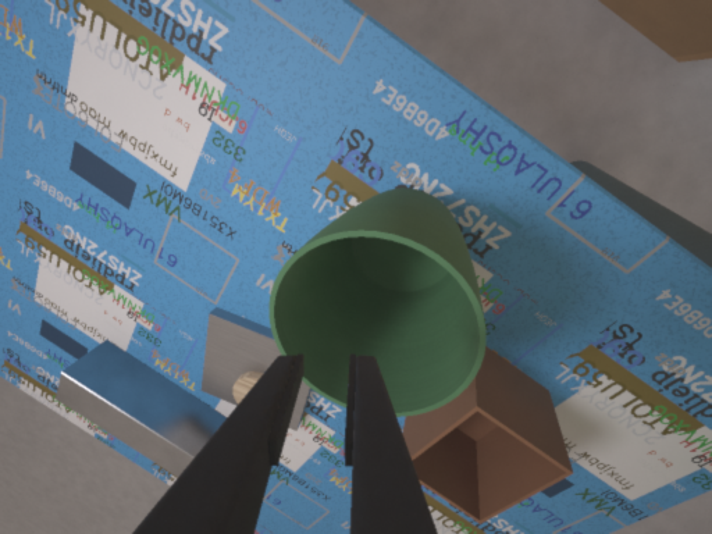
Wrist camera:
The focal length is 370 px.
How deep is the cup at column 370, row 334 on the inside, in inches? 3.8 in
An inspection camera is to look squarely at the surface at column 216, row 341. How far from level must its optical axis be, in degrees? 90°
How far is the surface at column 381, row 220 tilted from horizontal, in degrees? 88°
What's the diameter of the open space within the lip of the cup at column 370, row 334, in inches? 3.3 in
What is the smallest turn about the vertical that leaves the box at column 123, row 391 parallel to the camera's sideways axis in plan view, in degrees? 32°
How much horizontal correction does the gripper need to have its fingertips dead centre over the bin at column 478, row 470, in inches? 5.7 in
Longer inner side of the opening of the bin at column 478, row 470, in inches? 2.7 in
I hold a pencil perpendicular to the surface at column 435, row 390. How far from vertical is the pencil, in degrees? 89°
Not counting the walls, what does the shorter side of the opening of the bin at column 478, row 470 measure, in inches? 2.4 in
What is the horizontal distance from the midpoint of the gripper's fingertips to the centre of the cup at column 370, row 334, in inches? 0.7 in
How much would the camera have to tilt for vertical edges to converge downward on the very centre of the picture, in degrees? 29°
